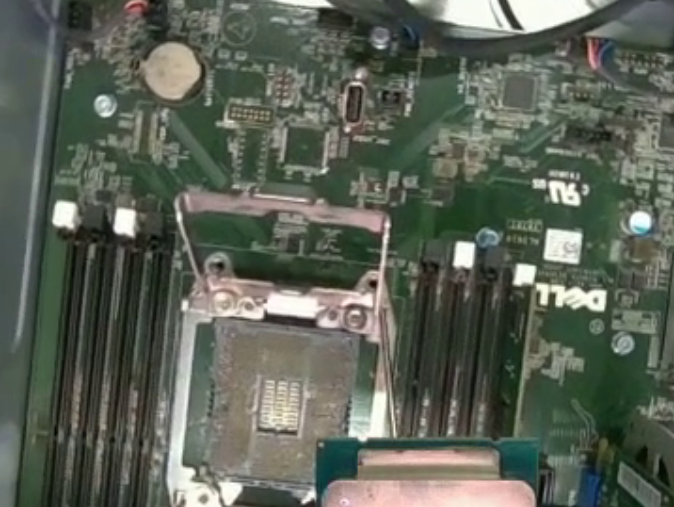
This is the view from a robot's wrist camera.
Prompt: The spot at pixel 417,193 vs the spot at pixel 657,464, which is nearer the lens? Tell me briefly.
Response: The spot at pixel 657,464.

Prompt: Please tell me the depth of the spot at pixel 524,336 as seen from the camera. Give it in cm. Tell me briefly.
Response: Estimated at 23.9 centimeters.

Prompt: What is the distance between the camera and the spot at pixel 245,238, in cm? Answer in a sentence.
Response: It's 27.2 centimeters away.

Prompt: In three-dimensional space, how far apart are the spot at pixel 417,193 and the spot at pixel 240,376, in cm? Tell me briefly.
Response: ~9.1 centimeters

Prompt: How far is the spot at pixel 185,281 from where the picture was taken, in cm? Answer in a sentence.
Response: I'd estimate 27.3 centimeters.

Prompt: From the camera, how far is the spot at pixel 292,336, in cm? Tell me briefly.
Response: Depth: 26.8 centimeters.

